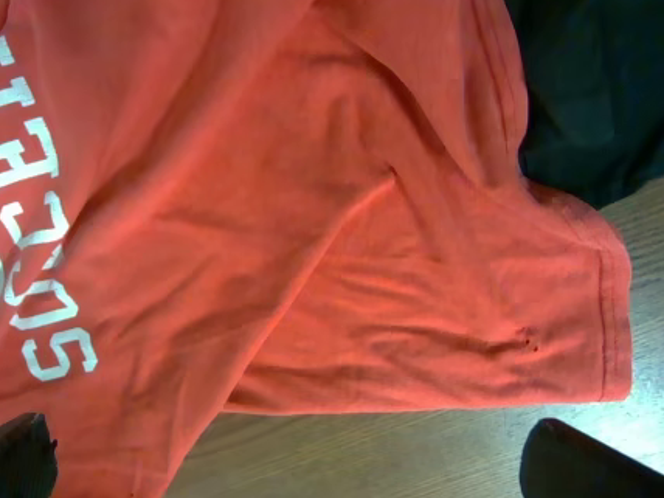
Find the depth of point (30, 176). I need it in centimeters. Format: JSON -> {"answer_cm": 27.9}
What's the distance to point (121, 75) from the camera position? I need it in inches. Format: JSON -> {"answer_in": 11.0}
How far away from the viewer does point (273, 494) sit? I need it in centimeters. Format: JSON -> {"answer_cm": 32.2}
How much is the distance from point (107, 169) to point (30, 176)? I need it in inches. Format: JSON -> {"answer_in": 1.8}
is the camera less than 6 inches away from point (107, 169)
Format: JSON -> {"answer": false}
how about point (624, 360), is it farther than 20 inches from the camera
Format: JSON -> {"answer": false}
